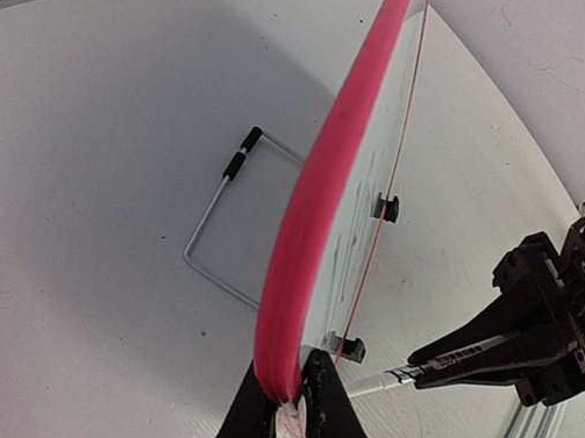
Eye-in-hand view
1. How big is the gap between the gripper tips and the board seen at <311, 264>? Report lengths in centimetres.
About 5.4 cm from the board seen at <311, 264>.
